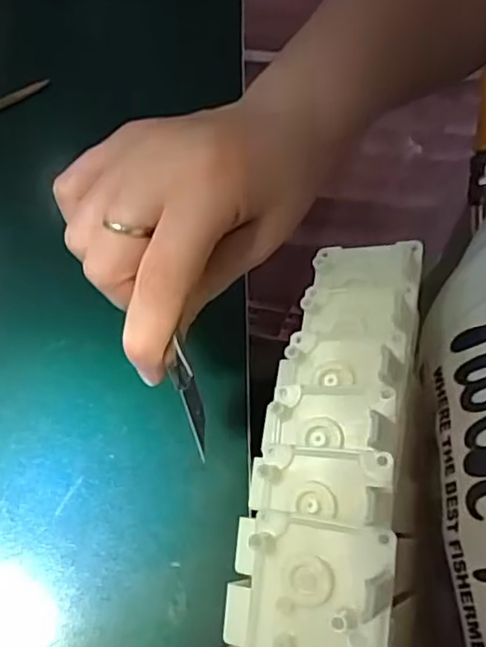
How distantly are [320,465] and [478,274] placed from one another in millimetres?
115

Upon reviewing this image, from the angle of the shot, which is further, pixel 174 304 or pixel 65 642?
pixel 65 642

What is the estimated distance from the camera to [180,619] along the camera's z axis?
0.975 ft

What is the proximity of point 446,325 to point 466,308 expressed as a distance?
0.47 inches

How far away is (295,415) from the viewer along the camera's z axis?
21.9 cm

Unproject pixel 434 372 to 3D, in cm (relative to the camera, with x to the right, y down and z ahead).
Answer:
(7.6, 2.4, 27.4)

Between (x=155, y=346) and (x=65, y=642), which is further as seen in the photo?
(x=65, y=642)

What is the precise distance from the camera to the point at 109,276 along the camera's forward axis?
23.0cm

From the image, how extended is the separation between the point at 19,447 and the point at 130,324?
0.511 feet

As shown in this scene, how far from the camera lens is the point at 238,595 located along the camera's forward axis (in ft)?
0.654

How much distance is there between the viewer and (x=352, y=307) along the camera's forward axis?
0.248 metres

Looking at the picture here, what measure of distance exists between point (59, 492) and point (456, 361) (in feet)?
0.693

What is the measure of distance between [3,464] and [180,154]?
21.1cm

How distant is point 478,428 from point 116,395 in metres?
0.199

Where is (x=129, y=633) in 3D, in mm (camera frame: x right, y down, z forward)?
(-60, 165, 289)

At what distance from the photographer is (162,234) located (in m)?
0.219

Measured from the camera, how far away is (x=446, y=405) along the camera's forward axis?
26.2cm

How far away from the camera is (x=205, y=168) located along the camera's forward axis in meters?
0.216

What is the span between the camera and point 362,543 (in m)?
0.176

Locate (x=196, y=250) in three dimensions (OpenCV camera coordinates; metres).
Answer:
(-0.019, -0.024, 0.220)
